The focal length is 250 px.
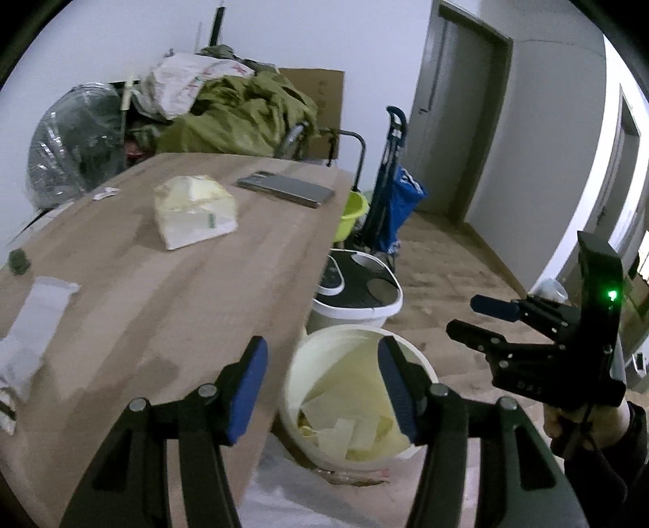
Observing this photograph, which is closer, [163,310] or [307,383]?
[163,310]

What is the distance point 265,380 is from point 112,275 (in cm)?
22.0

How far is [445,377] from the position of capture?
0.98 meters

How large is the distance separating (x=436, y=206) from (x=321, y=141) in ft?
5.48

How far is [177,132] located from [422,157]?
2.16m

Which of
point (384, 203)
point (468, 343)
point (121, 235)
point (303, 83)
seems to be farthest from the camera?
point (303, 83)

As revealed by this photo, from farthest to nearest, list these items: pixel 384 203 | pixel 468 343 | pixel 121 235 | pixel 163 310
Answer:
1. pixel 384 203
2. pixel 121 235
3. pixel 163 310
4. pixel 468 343

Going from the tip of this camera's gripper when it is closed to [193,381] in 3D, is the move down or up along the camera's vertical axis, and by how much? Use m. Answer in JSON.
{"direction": "down", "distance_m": 0.043}

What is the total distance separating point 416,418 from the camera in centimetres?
6.7

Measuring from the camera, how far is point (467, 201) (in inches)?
85.38

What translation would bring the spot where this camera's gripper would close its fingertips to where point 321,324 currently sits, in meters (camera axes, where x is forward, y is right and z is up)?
(0.705, 0.001, -0.125)

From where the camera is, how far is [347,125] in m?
1.64

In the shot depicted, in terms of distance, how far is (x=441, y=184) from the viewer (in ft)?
7.32

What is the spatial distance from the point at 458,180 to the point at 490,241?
2.414 feet

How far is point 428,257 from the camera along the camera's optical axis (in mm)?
1744

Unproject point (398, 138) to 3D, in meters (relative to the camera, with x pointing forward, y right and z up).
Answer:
(1.001, 0.368, 0.652)

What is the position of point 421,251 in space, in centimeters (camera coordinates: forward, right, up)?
(179.4, 77.2, 19.5)

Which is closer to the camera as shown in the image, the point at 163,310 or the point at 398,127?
the point at 163,310

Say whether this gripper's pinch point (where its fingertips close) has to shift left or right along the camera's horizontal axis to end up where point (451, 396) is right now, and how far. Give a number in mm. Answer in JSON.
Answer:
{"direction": "right", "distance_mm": 44}

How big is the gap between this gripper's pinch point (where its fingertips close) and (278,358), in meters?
0.07

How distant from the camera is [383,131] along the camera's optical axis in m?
1.68

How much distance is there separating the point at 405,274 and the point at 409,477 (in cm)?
118.0

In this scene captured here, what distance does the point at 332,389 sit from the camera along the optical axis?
0.44 metres

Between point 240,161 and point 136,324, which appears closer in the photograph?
point 136,324

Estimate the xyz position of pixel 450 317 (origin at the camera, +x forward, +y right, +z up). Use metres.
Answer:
(1.285, 0.743, -0.231)

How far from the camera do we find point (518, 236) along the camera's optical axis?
1598mm

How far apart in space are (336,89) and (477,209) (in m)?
1.76
